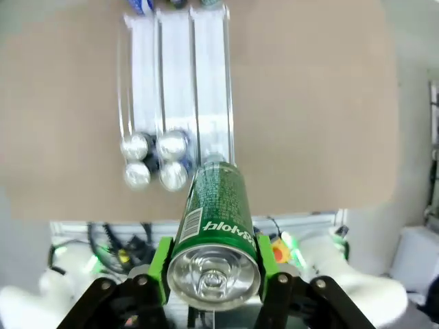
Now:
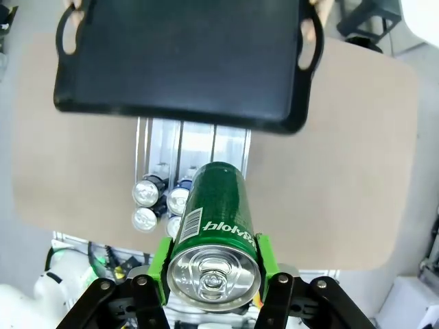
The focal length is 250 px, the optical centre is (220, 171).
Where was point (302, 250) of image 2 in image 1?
[304, 192]
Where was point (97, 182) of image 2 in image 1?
[87, 159]
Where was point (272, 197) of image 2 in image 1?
[264, 141]
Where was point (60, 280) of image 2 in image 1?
[64, 272]
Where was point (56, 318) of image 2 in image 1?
[65, 311]
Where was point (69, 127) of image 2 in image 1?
[52, 110]
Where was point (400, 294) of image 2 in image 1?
[410, 243]
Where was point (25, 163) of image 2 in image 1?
[14, 158]
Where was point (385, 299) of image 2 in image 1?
[395, 252]
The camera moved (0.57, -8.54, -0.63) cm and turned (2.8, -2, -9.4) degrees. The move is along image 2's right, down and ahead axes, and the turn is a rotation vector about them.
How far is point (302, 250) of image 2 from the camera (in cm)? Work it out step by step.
Same point in image 1: (304, 192)
Lens distortion: too large to triangulate
Depth by eye ~ 59.5 cm
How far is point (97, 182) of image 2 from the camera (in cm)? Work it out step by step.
Same point in image 1: (87, 159)
Lens distortion: too large to triangulate
Depth by eye ~ 58.9 cm
